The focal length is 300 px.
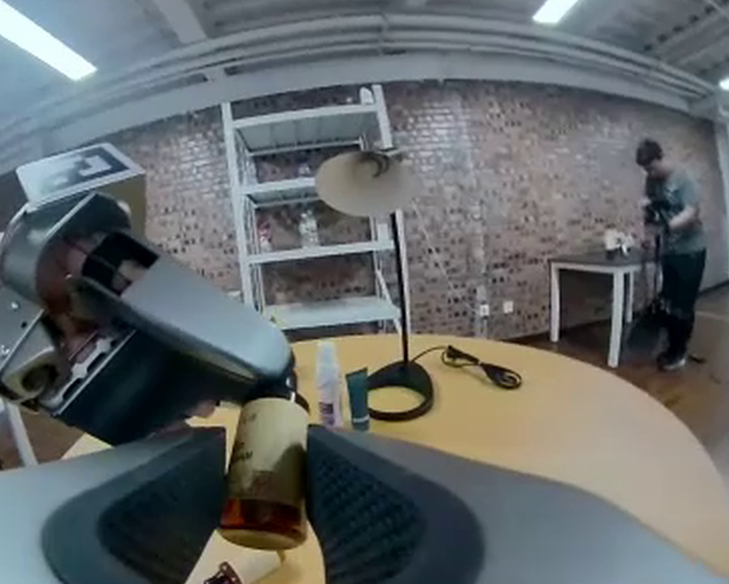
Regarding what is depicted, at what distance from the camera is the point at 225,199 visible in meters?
2.250

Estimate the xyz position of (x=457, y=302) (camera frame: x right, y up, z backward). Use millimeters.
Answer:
(790, -87, -2660)

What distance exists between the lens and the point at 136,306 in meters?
0.096

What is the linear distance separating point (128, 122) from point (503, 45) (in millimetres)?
3447

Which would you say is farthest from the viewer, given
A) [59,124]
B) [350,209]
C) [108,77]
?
[59,124]

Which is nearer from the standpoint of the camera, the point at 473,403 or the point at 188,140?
the point at 473,403

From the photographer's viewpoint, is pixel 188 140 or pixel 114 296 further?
pixel 188 140

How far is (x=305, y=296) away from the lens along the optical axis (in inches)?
96.61

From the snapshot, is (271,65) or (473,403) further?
(271,65)

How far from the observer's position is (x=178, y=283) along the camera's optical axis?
0.109 m

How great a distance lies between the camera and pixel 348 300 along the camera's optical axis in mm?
2434

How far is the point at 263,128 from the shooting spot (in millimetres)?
1713

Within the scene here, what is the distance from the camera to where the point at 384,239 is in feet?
6.434

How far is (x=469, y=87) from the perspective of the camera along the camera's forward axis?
247.6 centimetres

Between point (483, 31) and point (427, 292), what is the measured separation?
2.227 meters

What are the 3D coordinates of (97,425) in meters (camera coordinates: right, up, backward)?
(-0.124, -0.070, -0.104)

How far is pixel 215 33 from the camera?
1742 mm

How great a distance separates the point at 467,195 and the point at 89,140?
11.633 feet

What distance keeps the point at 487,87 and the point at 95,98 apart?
344.8cm

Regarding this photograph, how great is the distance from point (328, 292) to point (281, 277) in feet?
1.308

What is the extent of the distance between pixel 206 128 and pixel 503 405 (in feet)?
9.030

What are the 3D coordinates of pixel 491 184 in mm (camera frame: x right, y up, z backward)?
(1131, 896, -2598)

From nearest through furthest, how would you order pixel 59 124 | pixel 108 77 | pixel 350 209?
1. pixel 350 209
2. pixel 108 77
3. pixel 59 124
